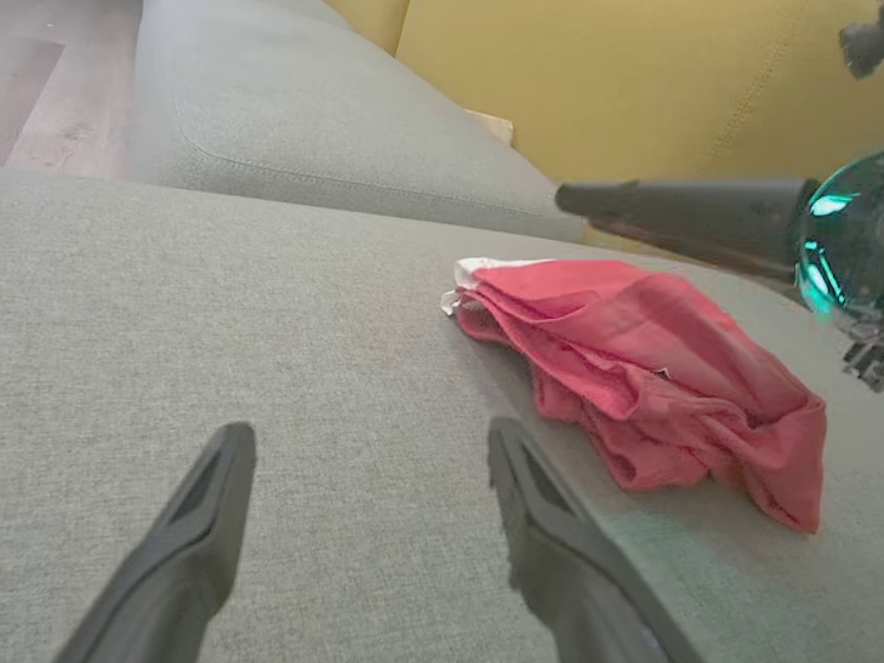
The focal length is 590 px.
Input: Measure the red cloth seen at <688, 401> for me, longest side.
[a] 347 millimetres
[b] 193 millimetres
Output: [b]
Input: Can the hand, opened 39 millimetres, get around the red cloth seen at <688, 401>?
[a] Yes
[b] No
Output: [b]
